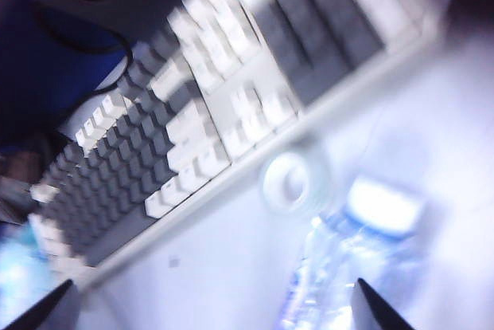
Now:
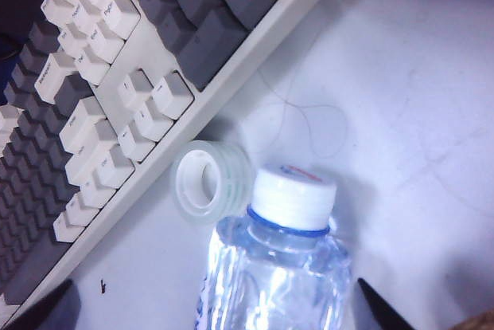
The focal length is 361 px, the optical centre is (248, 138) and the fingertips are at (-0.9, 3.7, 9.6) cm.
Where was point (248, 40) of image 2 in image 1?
[355, 82]
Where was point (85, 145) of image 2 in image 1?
[190, 138]
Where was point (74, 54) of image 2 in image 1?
[195, 65]
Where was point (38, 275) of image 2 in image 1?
[118, 243]
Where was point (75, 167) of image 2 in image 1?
[177, 155]
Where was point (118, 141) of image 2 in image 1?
[222, 139]
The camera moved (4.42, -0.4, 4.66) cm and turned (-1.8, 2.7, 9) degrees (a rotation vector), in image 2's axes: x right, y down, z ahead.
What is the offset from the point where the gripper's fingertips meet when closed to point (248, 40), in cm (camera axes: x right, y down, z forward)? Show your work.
Match in image 1: (355, 82)
Lens distortion: small
Without the rotation = (355, 82) rotated by (1.8, -2.7, -9) degrees = (327, 56)
Parallax in x = 327 - 248 = 79 px
Pixels from centre = 327 - 248 = 79 px
Depth = (focal length * move right - pixels from centre * move ahead) / parallax = (361 * 4.42 - 79 * 4.66) / 79 = (1595.62 - 368.14) / 79 = 1227.48 / 79 = 15.5 cm
Right of the camera = (x - centre x) * depth / focal length = (248 - 248) * 15.5 / 361 = 0.0 cm
Down from the camera = (y - centre y) * depth / focal length = (40 - 138) * 15.5 / 361 = -4.2 cm
From the fingertips = (right, down, depth) - fingertips = (0.0, -4.2, 15.5) - (-0.9, 3.7, 9.6) = (0.9, -7.9, 5.9) cm
Between the fingers? no
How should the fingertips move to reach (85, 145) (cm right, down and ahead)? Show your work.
Match in image 1: (190, 138)
Lens distortion: small
Without the rotation = (190, 138) rotated by (1.8, -2.7, -9) degrees = (172, 137)
Parallax in x = 172 - 85 = 87 px
Pixels from centre = 172 - 248 = -76 px
Depth = (focal length * move right - pixels from centre * move ahead) / parallax = (361 * 4.42 - (-76) * 4.66) / 87 = (1595.62 - (-354.16)) / 87 = 1949.78 / 87 = 22.4 cm
Right of the camera = (x - centre x) * depth / focal length = (85 - 248) * 22.4 / 361 = -10.1 cm
Down from the camera = (y - centre y) * depth / focal length = (145 - 138) * 22.4 / 361 = 0.4 cm
From the fingertips = (right, down, depth) - fingertips = (-10.1, 0.4, 22.4) - (-0.9, 3.7, 9.6) = (-9.2, -3.3, 12.8) cm
Between the fingers? no
